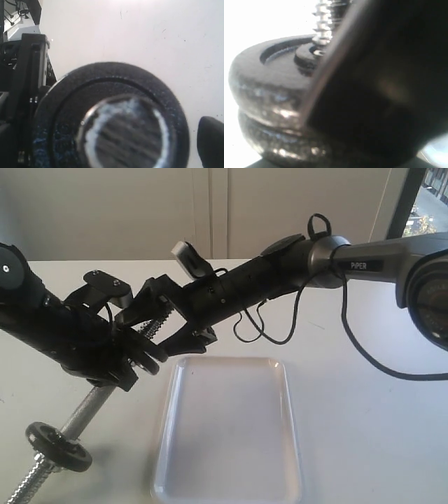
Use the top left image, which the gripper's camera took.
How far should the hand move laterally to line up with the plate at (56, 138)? Left by 1.9 cm.
